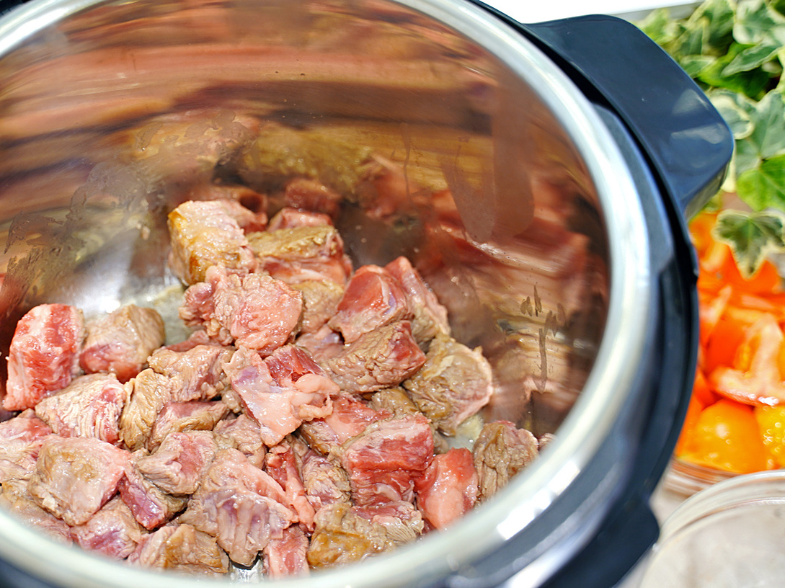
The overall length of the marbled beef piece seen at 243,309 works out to 4cm.
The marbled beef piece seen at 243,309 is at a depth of 31cm.
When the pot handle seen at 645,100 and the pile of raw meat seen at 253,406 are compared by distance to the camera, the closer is the pot handle.
